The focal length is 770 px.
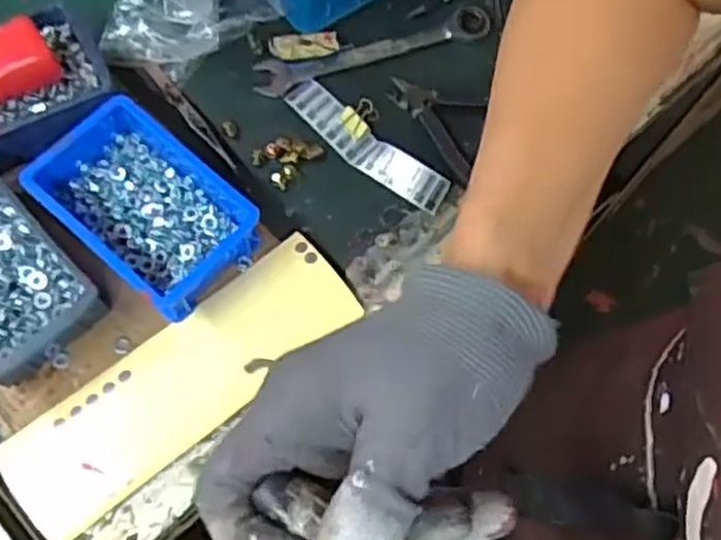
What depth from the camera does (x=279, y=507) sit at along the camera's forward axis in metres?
0.24

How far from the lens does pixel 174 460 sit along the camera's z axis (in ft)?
1.79

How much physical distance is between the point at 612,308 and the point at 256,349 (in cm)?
102.4

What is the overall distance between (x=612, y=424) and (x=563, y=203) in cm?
16.6

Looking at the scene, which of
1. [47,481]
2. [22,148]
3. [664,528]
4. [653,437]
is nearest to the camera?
[664,528]

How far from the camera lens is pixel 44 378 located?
0.56 m

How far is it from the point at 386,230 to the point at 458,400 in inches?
15.01

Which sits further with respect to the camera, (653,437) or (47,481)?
(47,481)

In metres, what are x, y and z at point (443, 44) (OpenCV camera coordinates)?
(0.071, -0.194, 0.653)

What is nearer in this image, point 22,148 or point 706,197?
point 22,148

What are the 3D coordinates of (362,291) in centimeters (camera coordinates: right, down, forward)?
(0.2, 1.6, 58.8)

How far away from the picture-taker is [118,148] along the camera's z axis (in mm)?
592

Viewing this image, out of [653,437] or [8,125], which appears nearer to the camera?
[653,437]

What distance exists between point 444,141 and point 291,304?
17.9 cm

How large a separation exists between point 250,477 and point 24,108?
451 millimetres

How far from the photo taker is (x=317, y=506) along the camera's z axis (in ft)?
0.79

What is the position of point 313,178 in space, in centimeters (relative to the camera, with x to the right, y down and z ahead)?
(-3.7, -7.3, 61.5)

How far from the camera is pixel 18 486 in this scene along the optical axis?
533 millimetres

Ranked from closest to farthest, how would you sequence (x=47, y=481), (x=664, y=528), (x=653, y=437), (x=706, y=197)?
(x=664, y=528), (x=653, y=437), (x=47, y=481), (x=706, y=197)

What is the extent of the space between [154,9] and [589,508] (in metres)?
0.50

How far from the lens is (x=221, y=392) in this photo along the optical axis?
1.838 feet

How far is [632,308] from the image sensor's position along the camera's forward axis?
1.40 m

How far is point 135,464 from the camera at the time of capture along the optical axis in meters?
0.54
